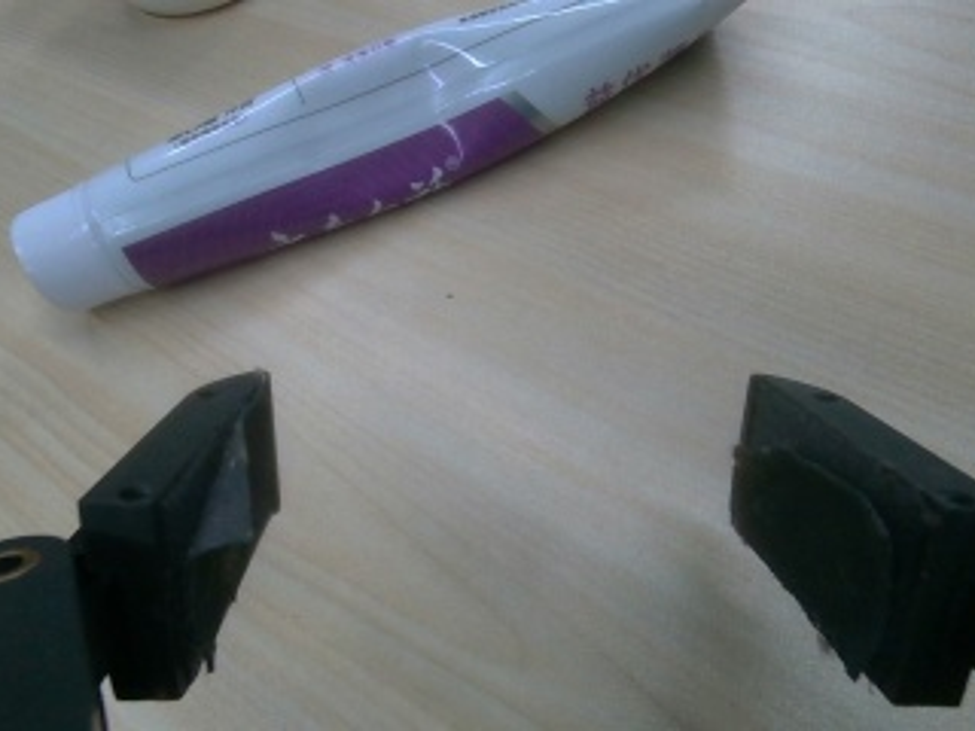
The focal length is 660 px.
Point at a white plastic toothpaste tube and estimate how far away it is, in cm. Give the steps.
Position in the image: (415, 111)
Edge pixels: (348, 57), (408, 200)
Apparent size = sqrt((408 - 348)**2 + (200 - 57)**2) = 155 px
Physical size ~ 3.7 cm
Depth = focal length * physical size / apparent size = 660 * 3.7 / 155 = 15.8 cm
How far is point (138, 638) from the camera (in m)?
0.065
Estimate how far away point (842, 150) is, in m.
0.164
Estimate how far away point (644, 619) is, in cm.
12.0
